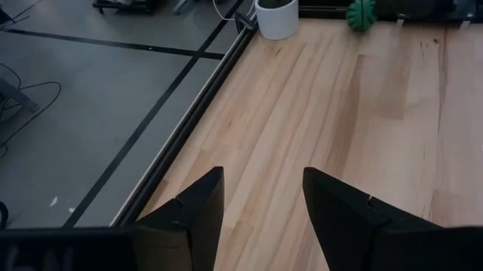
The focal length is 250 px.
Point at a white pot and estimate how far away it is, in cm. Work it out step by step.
Pixel: (277, 19)
Edge pixels: (257, 19), (297, 19)
Size in the image = 297 - 257 = 40 px
Real size ~ 9.0 cm
Depth = focal length * real size / size in the image = 250 * 9.0 / 40 = 56.2 cm
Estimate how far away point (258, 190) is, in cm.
37.0
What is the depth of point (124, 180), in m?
1.48
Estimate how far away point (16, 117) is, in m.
2.11
